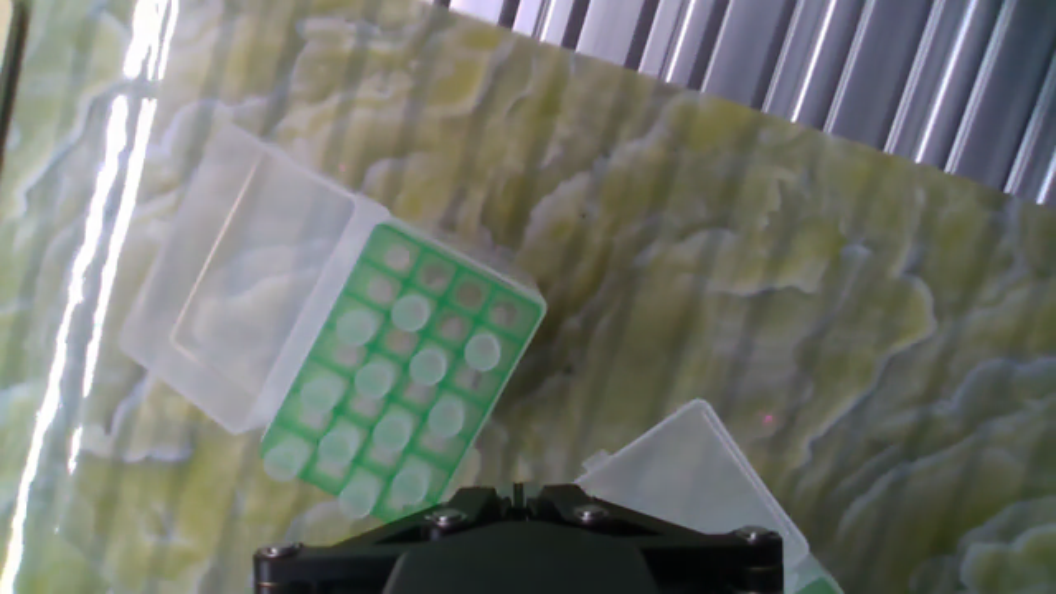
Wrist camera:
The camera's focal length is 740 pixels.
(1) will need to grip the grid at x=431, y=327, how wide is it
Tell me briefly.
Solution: Around 8.2 cm, I'd say.
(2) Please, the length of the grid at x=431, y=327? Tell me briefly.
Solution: 12.4 cm or so.
